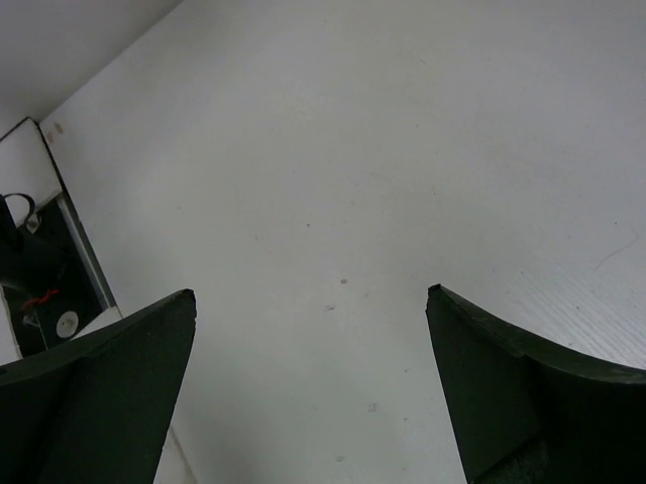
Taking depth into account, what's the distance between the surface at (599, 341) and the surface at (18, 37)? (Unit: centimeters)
Looks like 75.6cm.
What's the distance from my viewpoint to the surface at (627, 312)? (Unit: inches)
It's roughly 11.1in from the lens.
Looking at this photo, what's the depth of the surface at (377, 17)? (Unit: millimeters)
Maybe 466mm.
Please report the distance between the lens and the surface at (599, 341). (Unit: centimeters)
The surface at (599, 341) sits about 28.1cm away.
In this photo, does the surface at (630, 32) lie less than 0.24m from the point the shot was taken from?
no
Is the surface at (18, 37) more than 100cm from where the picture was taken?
no
